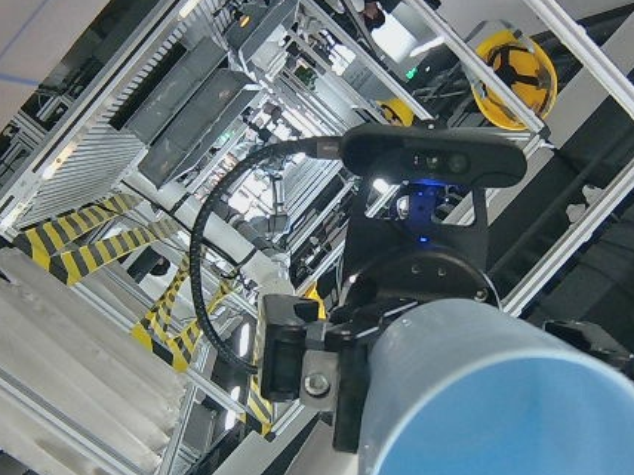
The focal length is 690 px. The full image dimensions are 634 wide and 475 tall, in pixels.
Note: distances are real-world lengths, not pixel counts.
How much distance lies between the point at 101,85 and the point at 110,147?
1.590 ft

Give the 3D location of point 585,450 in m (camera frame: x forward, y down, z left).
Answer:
(0.184, 0.059, -0.074)

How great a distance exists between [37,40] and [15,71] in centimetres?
6.1

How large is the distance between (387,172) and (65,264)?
186.8 cm

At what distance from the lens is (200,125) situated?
2.10 metres

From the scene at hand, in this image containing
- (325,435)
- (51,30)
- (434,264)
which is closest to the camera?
(434,264)

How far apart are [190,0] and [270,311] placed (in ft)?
5.18

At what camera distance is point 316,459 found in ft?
1.91

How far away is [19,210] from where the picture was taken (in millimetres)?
1825

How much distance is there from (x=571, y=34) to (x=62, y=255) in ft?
4.96

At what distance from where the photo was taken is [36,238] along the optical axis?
6.528 feet

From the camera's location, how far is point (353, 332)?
0.786 ft

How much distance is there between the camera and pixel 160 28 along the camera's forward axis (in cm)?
170.3

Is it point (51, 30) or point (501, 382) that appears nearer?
point (501, 382)

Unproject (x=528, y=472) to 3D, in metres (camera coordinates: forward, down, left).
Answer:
(0.199, 0.070, -0.063)

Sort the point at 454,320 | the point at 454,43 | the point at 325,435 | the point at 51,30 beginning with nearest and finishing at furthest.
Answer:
the point at 454,320 → the point at 325,435 → the point at 51,30 → the point at 454,43

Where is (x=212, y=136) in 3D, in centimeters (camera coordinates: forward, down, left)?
(217.3, -31.1, 32.2)

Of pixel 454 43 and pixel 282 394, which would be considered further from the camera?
pixel 454 43

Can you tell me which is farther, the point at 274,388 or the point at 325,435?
the point at 325,435

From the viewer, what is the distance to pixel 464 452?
0.21 metres

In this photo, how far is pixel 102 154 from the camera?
7.139 ft

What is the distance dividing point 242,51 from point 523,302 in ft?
4.45

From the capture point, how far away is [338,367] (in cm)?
22.6
